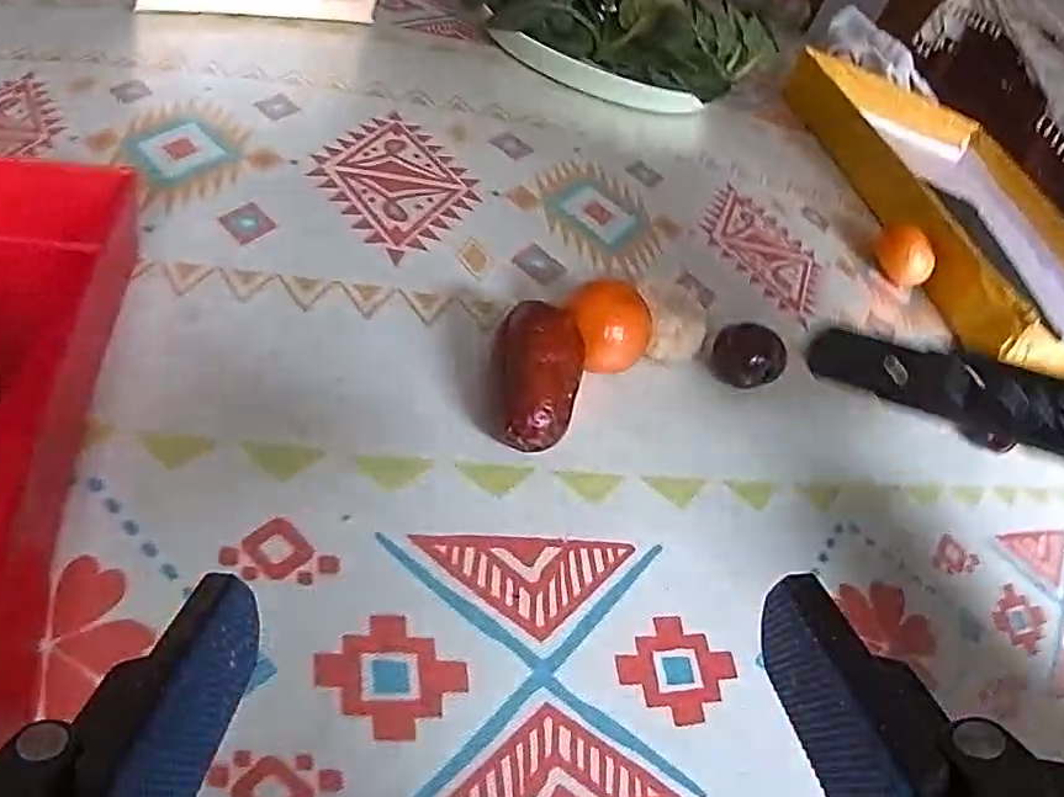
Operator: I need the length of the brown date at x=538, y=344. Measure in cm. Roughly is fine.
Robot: about 5cm
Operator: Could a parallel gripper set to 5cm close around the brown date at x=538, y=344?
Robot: yes
